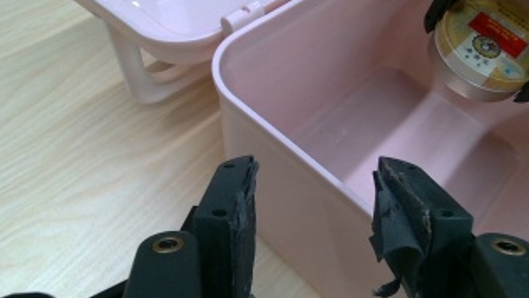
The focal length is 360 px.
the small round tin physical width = 0.07 m.
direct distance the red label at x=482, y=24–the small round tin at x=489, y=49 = 0.02 m.
